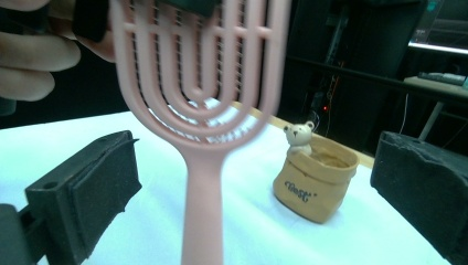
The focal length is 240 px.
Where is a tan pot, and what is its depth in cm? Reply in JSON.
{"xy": [310, 183], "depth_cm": 25.7}
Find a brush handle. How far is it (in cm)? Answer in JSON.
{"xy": [203, 169], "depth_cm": 10.1}
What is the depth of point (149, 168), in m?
0.329
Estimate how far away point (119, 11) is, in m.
0.083
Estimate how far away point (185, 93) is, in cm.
9.1
